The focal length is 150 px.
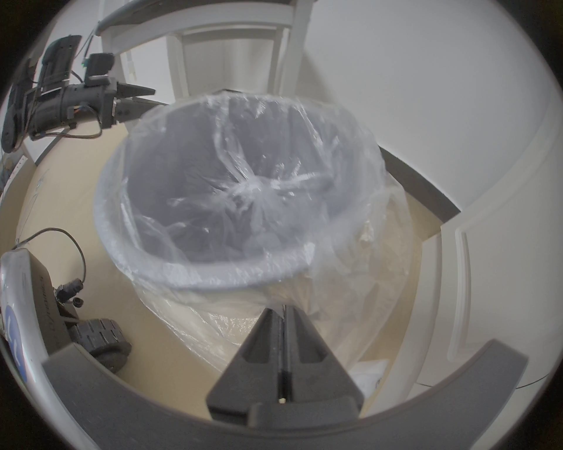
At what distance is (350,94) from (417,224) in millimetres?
495

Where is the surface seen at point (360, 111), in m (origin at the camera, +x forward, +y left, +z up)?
(0.405, -0.265, 0.384)

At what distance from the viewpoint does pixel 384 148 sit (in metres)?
0.441

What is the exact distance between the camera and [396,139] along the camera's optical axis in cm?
39.4

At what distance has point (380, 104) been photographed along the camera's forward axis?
0.348 metres

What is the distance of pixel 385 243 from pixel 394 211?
0.147m

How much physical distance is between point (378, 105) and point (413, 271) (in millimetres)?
514

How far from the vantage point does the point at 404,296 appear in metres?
0.290

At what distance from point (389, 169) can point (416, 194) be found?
0.152 m

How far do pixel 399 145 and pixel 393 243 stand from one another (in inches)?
13.46

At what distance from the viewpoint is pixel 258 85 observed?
0.511 m

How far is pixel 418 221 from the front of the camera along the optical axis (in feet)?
1.381

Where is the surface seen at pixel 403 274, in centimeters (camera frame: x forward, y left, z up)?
(30.8, -30.6, -12.5)

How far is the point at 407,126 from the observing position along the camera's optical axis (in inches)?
13.48

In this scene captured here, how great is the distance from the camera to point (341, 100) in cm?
41.1

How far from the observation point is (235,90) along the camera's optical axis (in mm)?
566

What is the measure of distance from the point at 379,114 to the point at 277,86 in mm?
410

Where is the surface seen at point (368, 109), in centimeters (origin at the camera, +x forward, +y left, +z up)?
(38.4, -28.5, 38.2)
